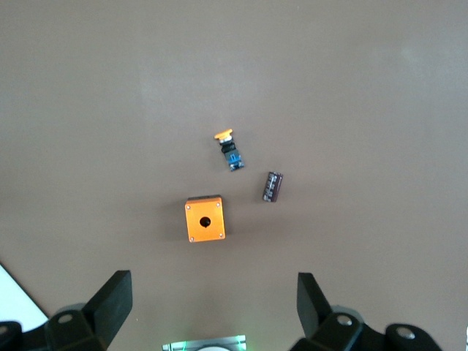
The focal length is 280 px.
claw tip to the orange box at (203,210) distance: 16 in
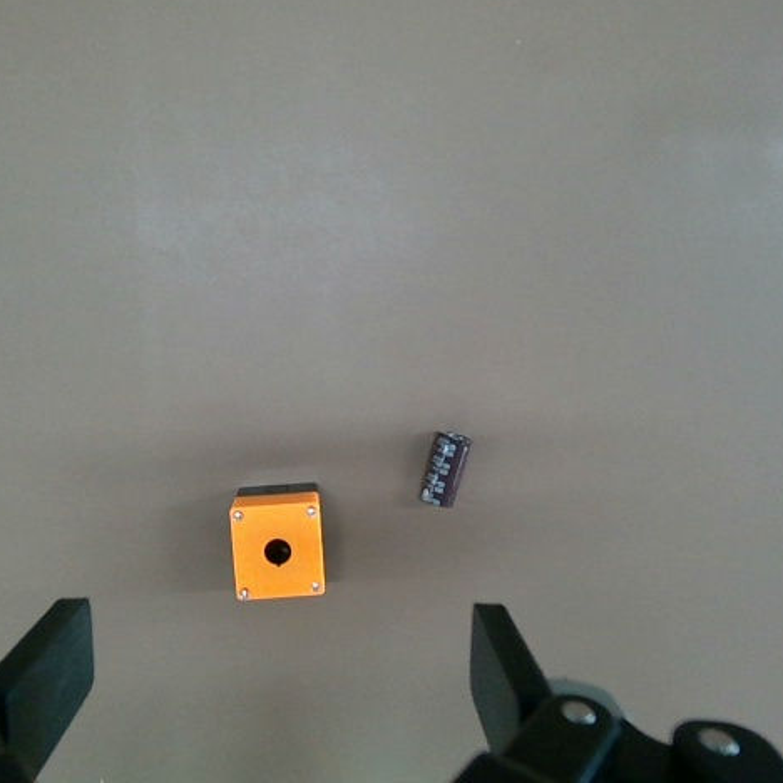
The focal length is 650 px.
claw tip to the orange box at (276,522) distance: 14 in
